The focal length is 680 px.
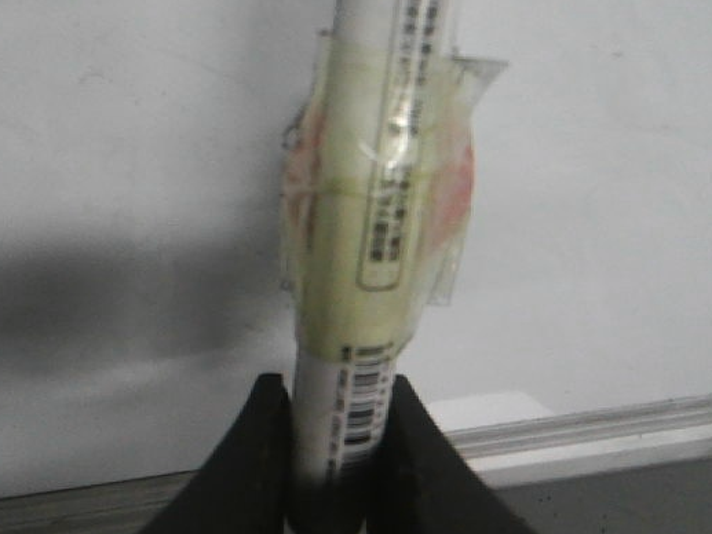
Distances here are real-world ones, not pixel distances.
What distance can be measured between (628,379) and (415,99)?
0.15 m

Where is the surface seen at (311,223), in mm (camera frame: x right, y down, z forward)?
(-5, -5, 84)

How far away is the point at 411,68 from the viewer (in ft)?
0.24

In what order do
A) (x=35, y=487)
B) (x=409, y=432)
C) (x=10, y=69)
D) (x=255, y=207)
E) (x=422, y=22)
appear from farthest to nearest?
(x=35, y=487)
(x=255, y=207)
(x=10, y=69)
(x=409, y=432)
(x=422, y=22)

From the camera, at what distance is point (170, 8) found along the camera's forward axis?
0.449ft

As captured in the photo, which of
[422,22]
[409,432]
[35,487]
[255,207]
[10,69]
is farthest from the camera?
[35,487]

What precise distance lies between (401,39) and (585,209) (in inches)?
4.54

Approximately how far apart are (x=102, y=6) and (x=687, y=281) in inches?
6.40

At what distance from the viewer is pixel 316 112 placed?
82 millimetres

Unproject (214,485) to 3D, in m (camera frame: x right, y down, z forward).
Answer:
(-0.017, 0.025, 0.080)

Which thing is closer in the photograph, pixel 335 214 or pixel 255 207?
pixel 335 214

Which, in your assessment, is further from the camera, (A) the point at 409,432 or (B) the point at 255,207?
(B) the point at 255,207

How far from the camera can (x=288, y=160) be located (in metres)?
0.09

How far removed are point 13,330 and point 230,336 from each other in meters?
0.05

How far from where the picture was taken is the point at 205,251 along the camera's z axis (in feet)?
0.53

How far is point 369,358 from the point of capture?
91 millimetres

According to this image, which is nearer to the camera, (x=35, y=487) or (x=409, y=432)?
(x=409, y=432)

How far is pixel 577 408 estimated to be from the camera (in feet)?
0.67

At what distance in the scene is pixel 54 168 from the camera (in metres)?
0.15

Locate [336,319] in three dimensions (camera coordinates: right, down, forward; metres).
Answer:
(-0.002, 0.007, 0.088)

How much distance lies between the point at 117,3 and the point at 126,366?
87 mm

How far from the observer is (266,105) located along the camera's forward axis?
0.15 metres

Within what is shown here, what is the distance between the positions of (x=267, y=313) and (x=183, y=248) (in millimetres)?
27
